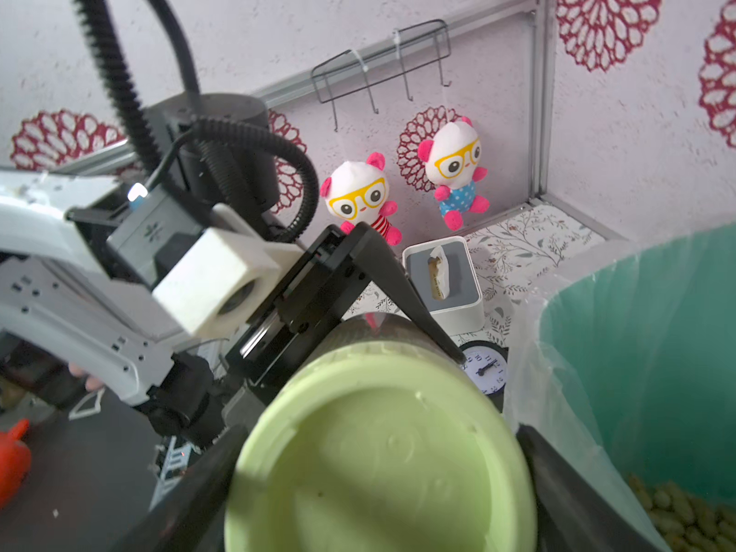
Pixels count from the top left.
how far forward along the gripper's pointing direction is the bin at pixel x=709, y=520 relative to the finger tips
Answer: 76 mm more.
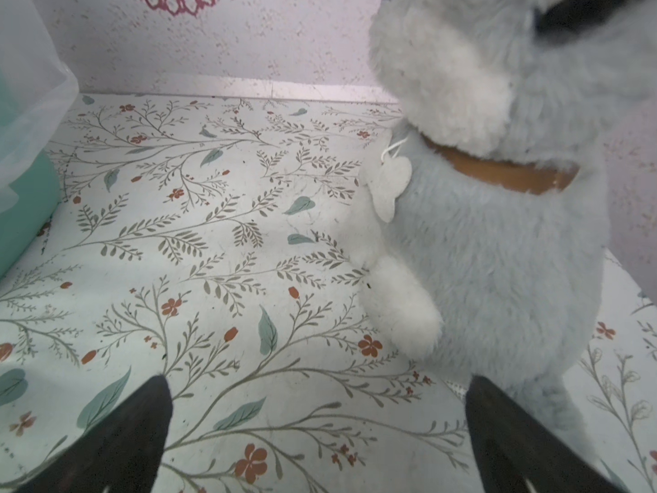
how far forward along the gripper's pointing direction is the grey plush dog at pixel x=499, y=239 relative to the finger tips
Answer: 54 mm more.
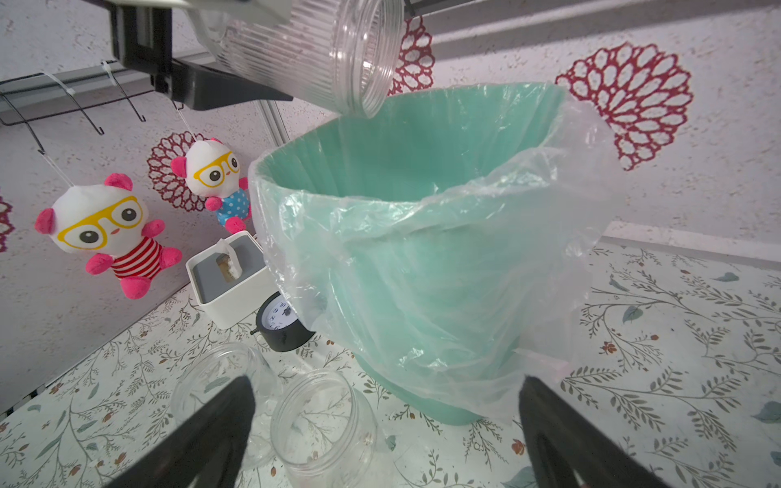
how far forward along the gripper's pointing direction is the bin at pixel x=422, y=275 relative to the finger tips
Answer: 54 mm more.
